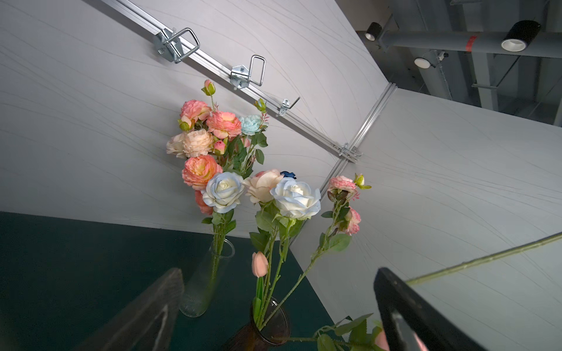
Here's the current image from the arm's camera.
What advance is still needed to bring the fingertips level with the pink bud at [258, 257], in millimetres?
approximately 221 millimetres
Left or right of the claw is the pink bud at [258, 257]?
left
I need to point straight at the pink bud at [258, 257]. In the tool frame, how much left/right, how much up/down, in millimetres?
left: 40 millimetres; down: 242 millimetres
